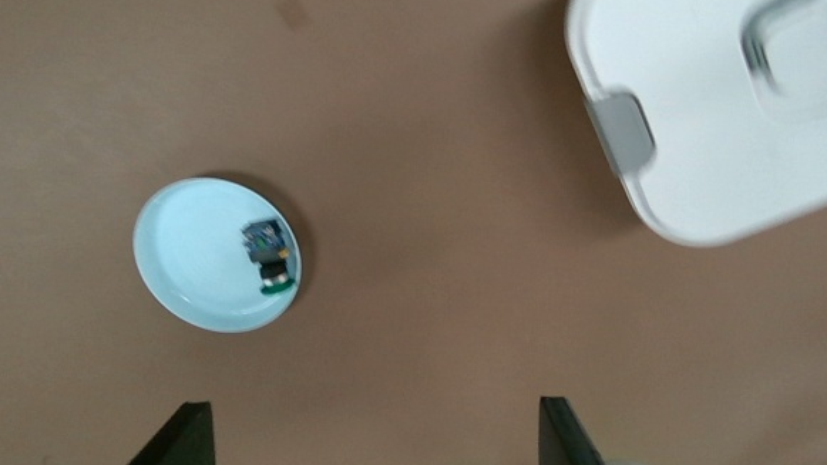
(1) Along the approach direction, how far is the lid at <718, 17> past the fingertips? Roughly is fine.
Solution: 22 cm
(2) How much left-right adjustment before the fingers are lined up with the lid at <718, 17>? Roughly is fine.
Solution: 22 cm to the right
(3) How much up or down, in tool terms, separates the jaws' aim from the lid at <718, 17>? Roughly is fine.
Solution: 17 cm up
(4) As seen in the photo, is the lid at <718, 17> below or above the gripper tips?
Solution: above
